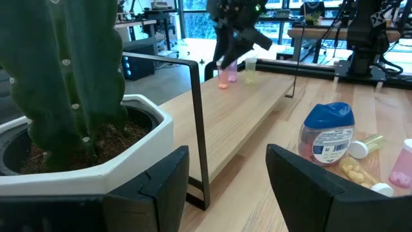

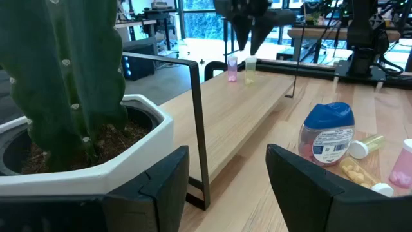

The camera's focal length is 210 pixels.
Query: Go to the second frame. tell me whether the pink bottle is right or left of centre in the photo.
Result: Right
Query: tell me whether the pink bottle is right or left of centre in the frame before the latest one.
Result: Right
